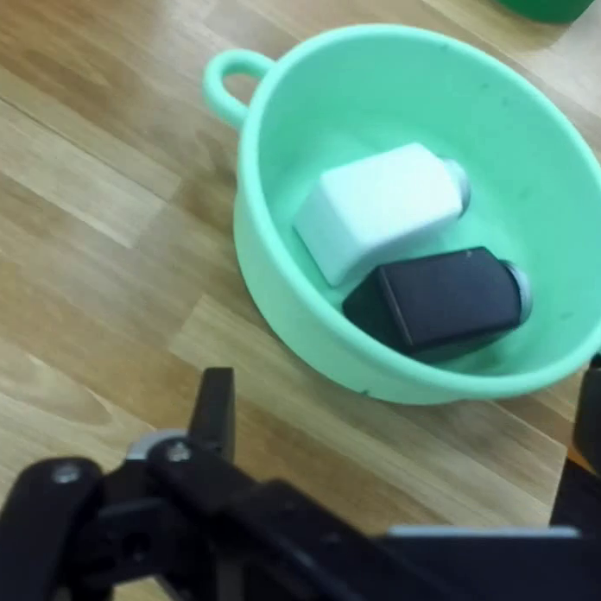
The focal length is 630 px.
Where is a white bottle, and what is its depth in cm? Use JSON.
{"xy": [385, 199], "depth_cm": 24.1}
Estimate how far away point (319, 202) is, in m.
0.24
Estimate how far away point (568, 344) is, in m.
0.23
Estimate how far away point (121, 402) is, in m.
0.22
